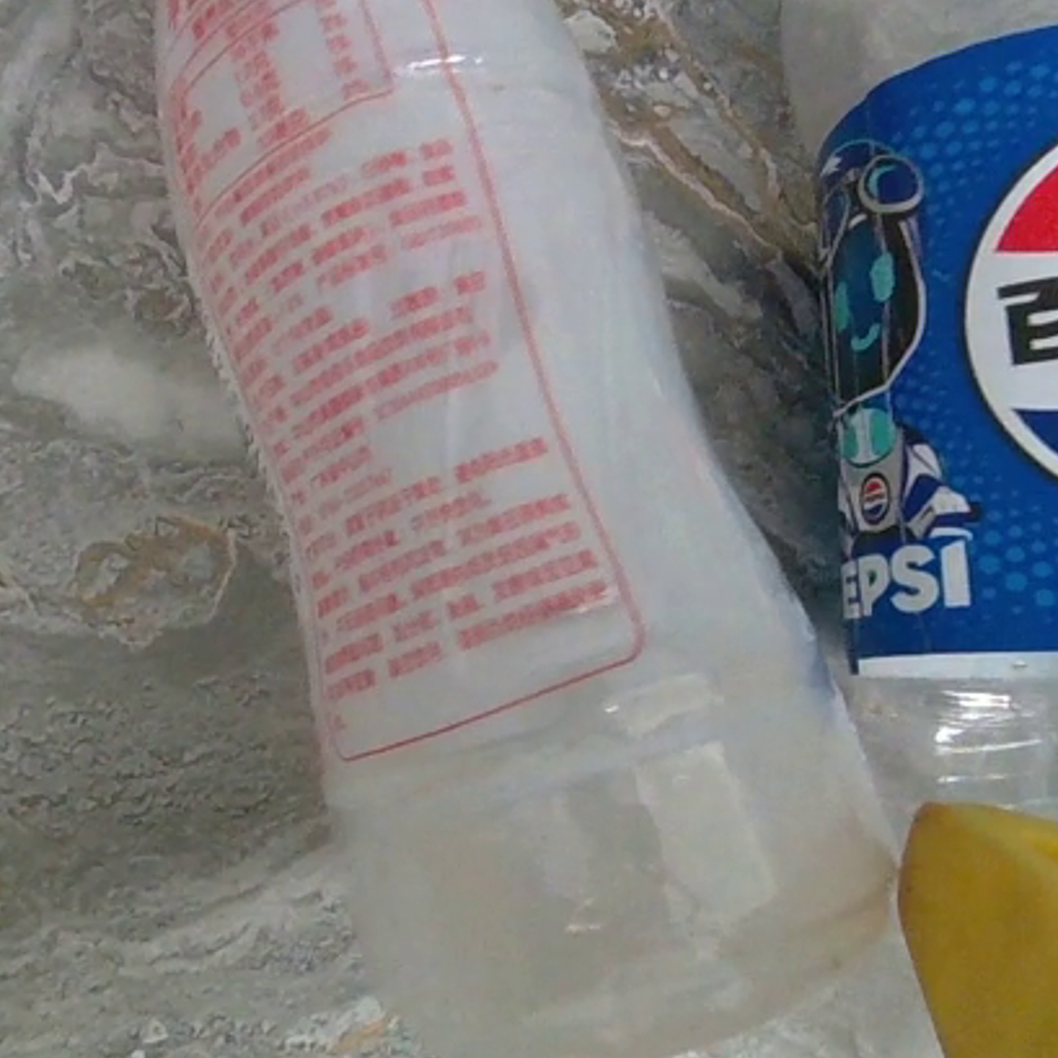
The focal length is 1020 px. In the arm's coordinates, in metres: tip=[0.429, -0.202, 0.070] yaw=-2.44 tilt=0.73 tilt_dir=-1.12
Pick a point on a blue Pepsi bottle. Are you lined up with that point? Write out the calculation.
Blue Pepsi bottle: pixel (1036, 355)
Spot straight below the gripper: (360, 827)
Offset right in the image ~ 0.066 m
Offset up in the image ~ 0.054 m
Image right, in the arm's axes = (cos(yaw), sin(yaw)) = (cos(-2.44), sin(-2.44)) = (-0.764, -0.645)
Image up, in the arm's axes = (-sin(yaw), cos(yaw)) = (0.645, -0.764)
Move = offset right * image right + offset up * image up = 0.066 * (-0.764, -0.645) + 0.054 * (0.645, -0.764) = (-0.016, -0.084) m
Target = tip + move = (0.429, -0.202) + (-0.016, -0.084) = (0.413, -0.286) m
Distance to move = sqrt((-0.016)**2 + (-0.084)**2) = 0.086 m
Lined up (within 0.02 m)? 0.086 >= 0.02, so no
